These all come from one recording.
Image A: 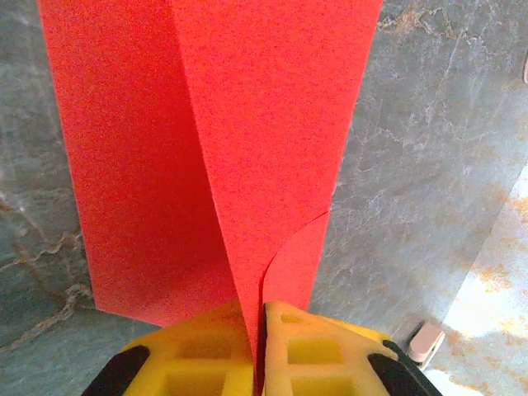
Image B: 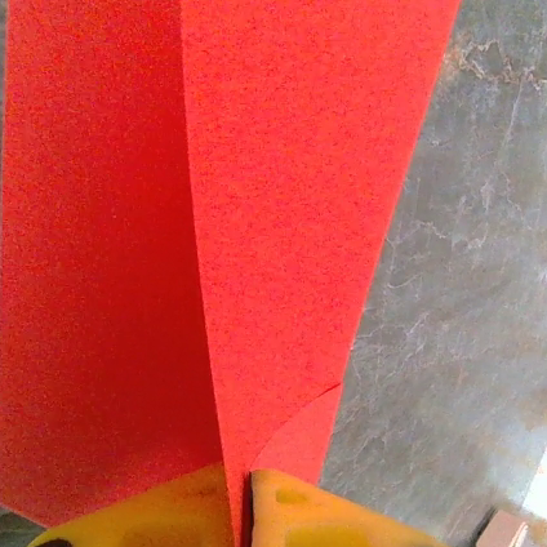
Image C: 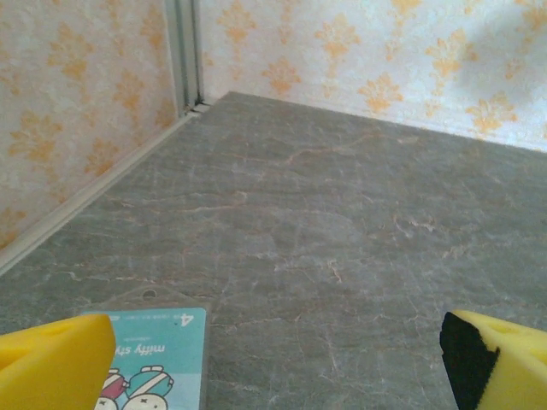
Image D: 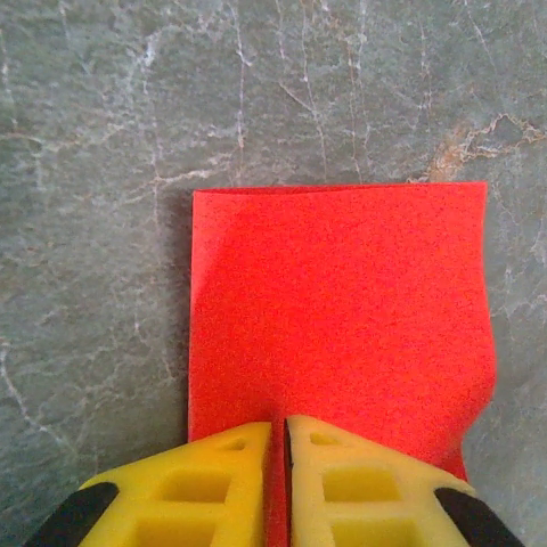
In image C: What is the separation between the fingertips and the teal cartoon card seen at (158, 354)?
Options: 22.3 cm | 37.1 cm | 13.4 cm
13.4 cm

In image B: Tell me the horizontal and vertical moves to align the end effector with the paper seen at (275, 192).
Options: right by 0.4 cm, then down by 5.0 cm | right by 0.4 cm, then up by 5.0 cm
right by 0.4 cm, then up by 5.0 cm

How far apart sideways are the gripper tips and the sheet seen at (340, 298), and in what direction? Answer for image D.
right by 1.4 cm

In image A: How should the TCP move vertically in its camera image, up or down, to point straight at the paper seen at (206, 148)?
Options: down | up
up

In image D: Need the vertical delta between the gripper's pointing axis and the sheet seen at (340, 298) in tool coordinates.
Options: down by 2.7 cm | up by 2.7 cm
up by 2.7 cm

